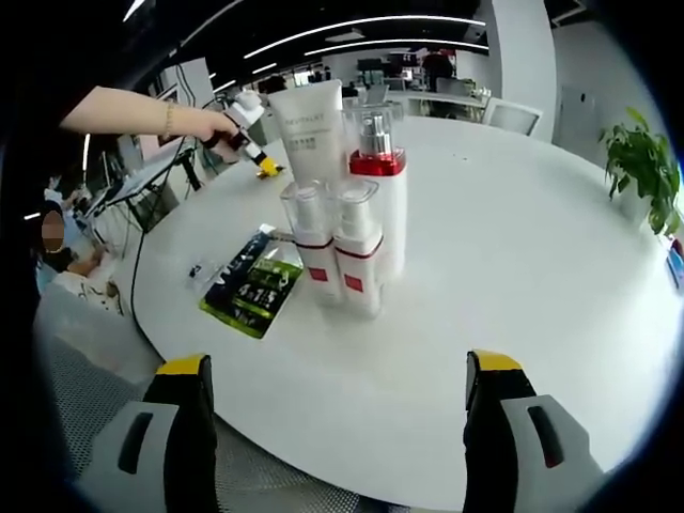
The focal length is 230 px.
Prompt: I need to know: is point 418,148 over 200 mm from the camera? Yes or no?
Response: Yes

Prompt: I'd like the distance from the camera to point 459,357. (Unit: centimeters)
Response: 16 cm

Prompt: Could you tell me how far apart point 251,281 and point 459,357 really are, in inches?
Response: 9 in

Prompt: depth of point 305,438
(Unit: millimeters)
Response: 130 mm

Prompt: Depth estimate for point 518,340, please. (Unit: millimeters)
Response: 150 mm

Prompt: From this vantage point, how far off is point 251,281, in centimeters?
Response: 26 cm

